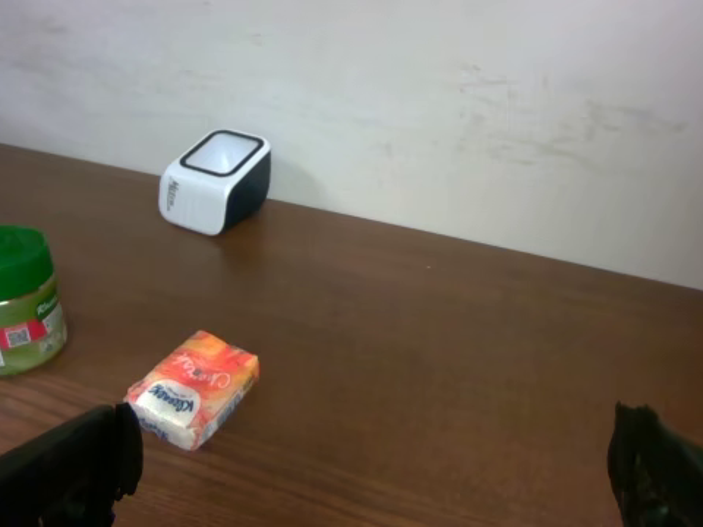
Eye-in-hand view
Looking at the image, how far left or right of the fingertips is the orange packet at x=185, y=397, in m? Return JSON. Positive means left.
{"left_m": 0.110}
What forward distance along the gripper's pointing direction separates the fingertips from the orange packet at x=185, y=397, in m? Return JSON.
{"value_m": 0.158}
